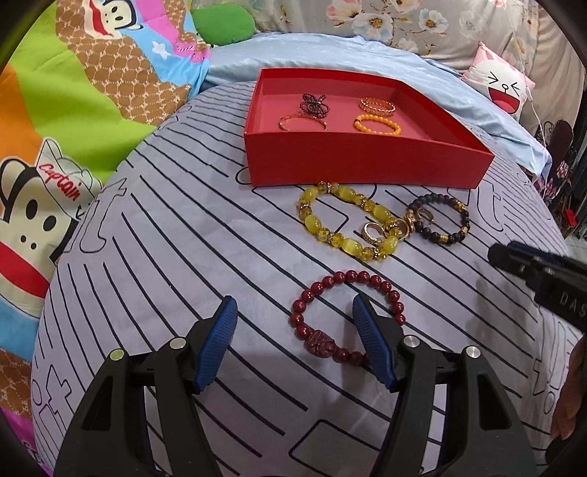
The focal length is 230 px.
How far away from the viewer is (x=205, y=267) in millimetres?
137

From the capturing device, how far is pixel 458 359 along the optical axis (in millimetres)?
60

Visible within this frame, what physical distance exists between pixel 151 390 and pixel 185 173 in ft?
0.601

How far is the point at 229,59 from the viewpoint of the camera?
0.399 metres

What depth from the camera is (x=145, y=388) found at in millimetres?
88

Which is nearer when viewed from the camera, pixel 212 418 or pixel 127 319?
pixel 212 418

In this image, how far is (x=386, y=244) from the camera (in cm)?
14.5

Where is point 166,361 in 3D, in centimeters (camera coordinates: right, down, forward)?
(-4.4, 4.2, 6.1)

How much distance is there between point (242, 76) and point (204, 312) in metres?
0.491

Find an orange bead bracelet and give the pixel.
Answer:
(378, 125)

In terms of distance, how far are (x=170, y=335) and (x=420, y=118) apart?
1.270ft

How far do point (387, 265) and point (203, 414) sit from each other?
5.65 inches

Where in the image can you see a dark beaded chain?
(314, 105)

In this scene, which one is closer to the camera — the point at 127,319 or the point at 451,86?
the point at 127,319

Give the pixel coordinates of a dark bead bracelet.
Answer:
(438, 218)

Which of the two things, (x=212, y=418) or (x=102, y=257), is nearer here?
(x=212, y=418)

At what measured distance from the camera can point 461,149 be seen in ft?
0.477

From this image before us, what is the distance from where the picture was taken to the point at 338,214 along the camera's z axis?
0.166 m

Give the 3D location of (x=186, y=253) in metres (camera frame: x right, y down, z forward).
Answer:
(-0.073, 0.010, 0.142)

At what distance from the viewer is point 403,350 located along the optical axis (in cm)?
6.9
